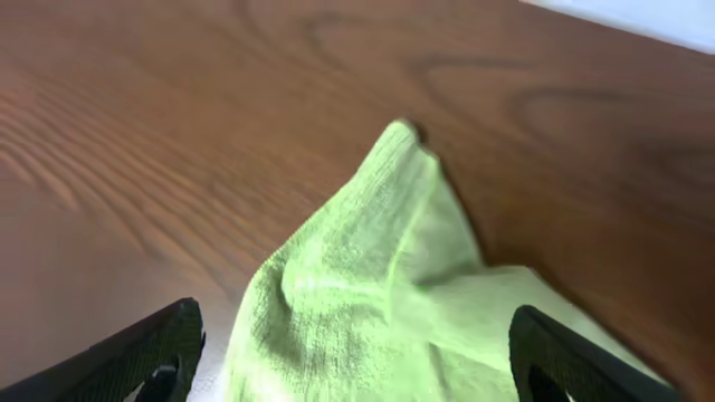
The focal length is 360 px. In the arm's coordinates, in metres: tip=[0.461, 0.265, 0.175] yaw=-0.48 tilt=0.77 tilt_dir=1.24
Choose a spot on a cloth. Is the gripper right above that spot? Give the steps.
Cloth: at (378, 306)
Going straight down, the gripper lands at: (389, 328)
Error right in the picture: about -0.007 m
Error up in the picture: about 0.014 m
Picture right, in the arm's axes = (cos(yaw), sin(yaw)) = (cos(-0.48), sin(-0.48)) = (0.887, -0.462)
Picture up, in the arm's axes = (-sin(yaw), cos(yaw)) = (0.462, 0.887)
Move = error right * picture right + error up * picture up = -0.007 * (0.887, -0.462) + 0.014 * (0.462, 0.887) = (0.000, 0.016) m
Goal = tip + move = (0.461, 0.265) + (0.000, 0.016) = (0.461, 0.281) m
Distance to move = sqrt(0.000^2 + 0.016^2) = 0.016 m
Lined up (within 0.02 m)? 0.016 < 0.02, so yes
